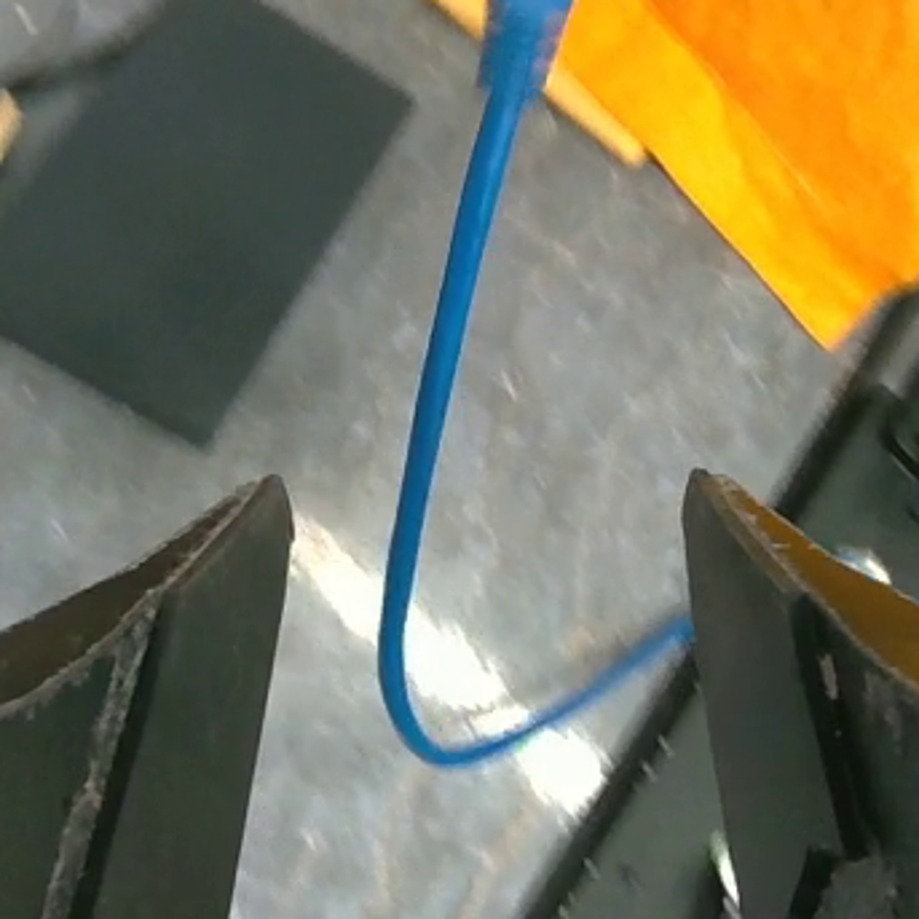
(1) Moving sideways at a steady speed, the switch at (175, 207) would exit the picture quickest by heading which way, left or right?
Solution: left
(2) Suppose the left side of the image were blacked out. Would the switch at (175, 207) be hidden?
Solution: yes
